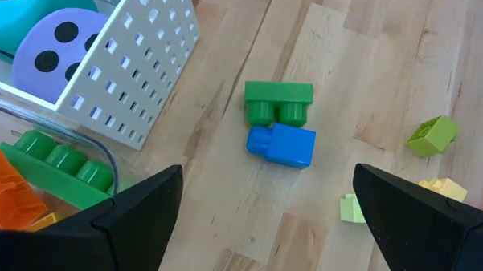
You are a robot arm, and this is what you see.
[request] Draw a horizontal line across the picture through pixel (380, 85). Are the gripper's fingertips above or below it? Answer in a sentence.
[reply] The gripper's fingertips appear below pixel (380, 85) in the picture.
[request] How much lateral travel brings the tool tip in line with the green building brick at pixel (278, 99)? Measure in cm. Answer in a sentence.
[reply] The off-center distance of the green building brick at pixel (278, 99) from the gripper centerline is 1.8 centimeters to the right.
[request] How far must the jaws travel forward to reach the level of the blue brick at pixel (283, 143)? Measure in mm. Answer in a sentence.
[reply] Along the tool axis, the blue brick at pixel (283, 143) sits beyond the tool tip by 116 millimeters.
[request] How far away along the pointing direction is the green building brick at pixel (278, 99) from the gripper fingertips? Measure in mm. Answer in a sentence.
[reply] Along where the gripper points, the separation between its tips and the green building brick at pixel (278, 99) is 138 millimeters.
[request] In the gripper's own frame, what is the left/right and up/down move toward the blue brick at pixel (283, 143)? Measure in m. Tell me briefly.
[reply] Move 0.021 meters to the right and 0.035 meters down.
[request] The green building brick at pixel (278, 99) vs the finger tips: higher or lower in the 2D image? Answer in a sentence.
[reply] In the 2D image, the green building brick at pixel (278, 99) appears higher than the finger tips.
